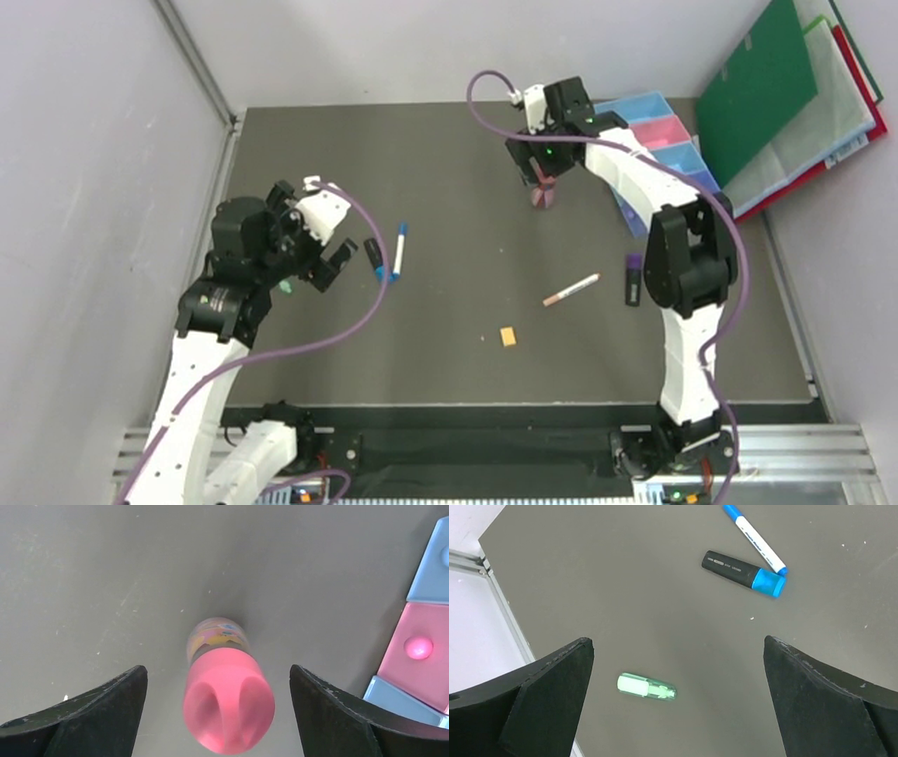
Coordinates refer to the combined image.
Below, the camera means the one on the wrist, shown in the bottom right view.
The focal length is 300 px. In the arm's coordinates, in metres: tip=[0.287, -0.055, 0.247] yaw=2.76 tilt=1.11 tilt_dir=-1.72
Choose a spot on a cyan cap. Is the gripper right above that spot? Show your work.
Cyan cap: pixel (769, 583)
Going straight down, the gripper lands at: (757, 654)
Error right in the image ≈ 0.020 m
Error up in the image ≈ 0.081 m
Image right, in the arm's axes = (cos(yaw), sin(yaw)) = (cos(2.76), sin(2.76)) = (-0.928, 0.372)
Image up, in the arm's axes = (-sin(yaw), cos(yaw)) = (-0.372, -0.928)
Move = error right × image right + error up × image up = 0.020 × (-0.928, 0.372) + 0.081 × (-0.372, -0.928) = (-0.049, -0.068) m
Target = tip + move = (0.287, -0.055) + (-0.049, -0.068) = (0.238, -0.123) m
Distance to move = √((-0.049)² + (-0.068)²) = 0.084 m
Lined up (within 0.02 m)? 0.084 ≥ 0.02, so no
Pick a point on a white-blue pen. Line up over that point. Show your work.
White-blue pen: pixel (753, 537)
Going straight down, the gripper lands at: (757, 654)
Error right in the image ≈ 0.004 m
Error up in the image ≈ 0.142 m
Image right, in the arm's axes = (cos(yaw), sin(yaw)) = (cos(2.76), sin(2.76)) = (-0.928, 0.372)
Image up, in the arm's axes = (-sin(yaw), cos(yaw)) = (-0.372, -0.928)
Move = error right × image right + error up × image up = 0.004 × (-0.928, 0.372) + 0.142 × (-0.372, -0.928) = (-0.057, -0.130) m
Target = tip + move = (0.287, -0.055) + (-0.057, -0.130) = (0.230, -0.185) m
Distance to move = √((-0.057)² + (-0.130)²) = 0.142 m
Already lined up (within 0.02 m)? 0.142 ≥ 0.02, so no
